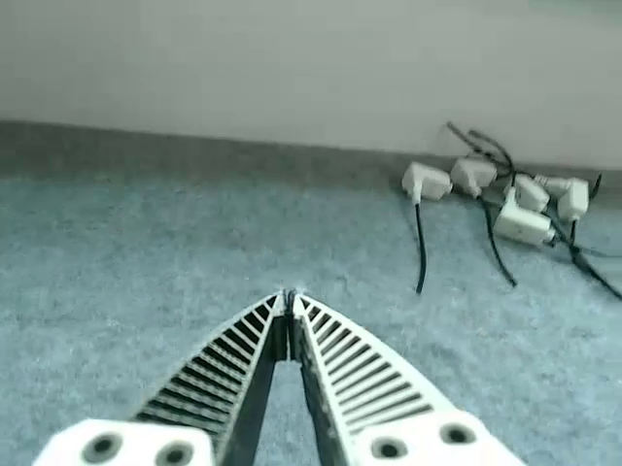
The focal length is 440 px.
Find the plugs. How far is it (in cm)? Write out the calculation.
Location: (522, 224)
Endpoints: (500, 209), (553, 234)
Size in pixels = sqrt((553 - 500)^2 + (234 - 209)^2) = 59 px
True size: about 5.9 cm
Depth = focal length * true size / size in pixels = 440 * 5.9 / 59 = 44.0 cm
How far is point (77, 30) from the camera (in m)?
0.46
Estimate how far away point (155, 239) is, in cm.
37.9
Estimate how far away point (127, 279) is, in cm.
34.4
